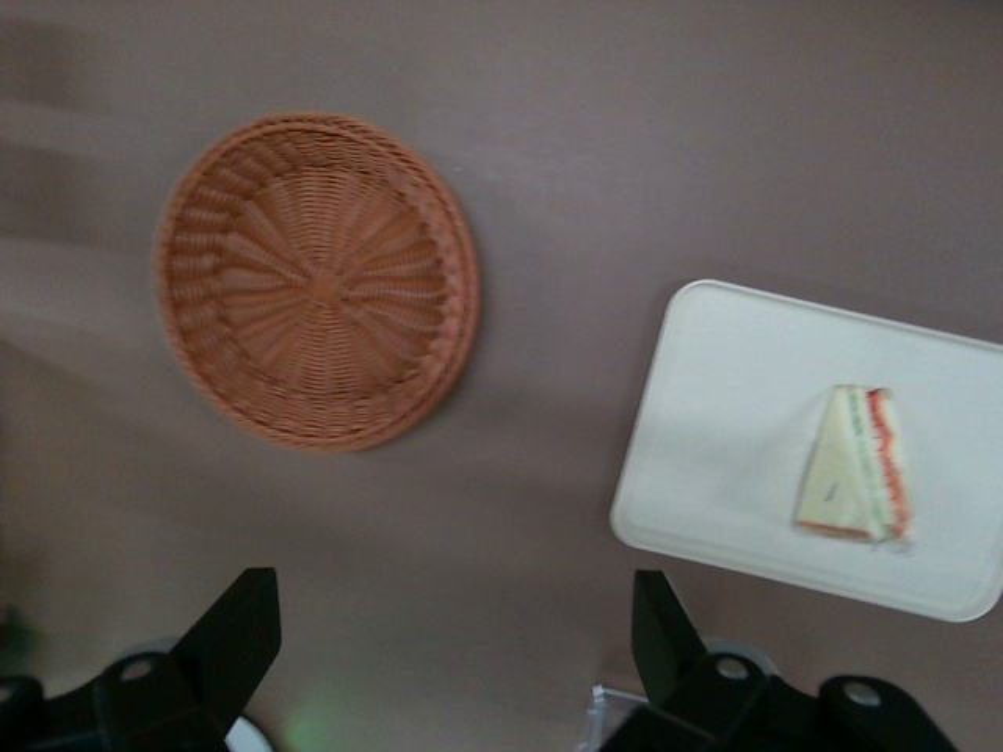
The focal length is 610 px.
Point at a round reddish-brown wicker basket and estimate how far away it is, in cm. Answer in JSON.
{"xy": [318, 293], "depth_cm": 56.6}
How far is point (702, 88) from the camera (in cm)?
52.2
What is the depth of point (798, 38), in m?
0.509
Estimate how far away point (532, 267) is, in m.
0.562
